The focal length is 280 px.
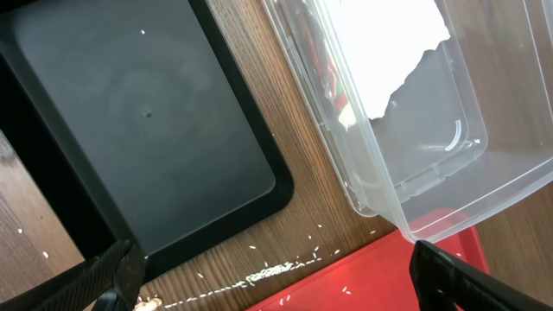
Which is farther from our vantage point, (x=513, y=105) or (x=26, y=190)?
(x=513, y=105)

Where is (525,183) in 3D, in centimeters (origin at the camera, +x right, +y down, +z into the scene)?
(20.9, 2.3, 23.3)

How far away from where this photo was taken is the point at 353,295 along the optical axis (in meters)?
0.32

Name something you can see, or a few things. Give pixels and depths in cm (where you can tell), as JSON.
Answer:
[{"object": "black tray", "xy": [147, 112], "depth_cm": 26.8}, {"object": "clear tub", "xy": [432, 164]}]

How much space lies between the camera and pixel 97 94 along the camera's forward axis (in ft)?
0.85

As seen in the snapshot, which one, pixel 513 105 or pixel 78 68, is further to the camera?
pixel 513 105

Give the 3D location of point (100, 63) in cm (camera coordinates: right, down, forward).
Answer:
(-16.3, -8.6, 25.8)

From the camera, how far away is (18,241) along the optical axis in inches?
10.17

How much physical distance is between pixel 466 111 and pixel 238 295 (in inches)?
13.16

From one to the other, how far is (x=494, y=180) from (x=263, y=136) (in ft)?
0.72

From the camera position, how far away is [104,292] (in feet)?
0.25

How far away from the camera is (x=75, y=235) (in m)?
0.25

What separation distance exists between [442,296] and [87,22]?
0.32 metres

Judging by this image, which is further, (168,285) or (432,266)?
(168,285)

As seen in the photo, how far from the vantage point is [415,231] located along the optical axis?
21.8cm

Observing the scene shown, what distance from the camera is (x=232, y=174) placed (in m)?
0.29

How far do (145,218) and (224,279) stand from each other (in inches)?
4.04

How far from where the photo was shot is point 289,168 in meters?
0.30
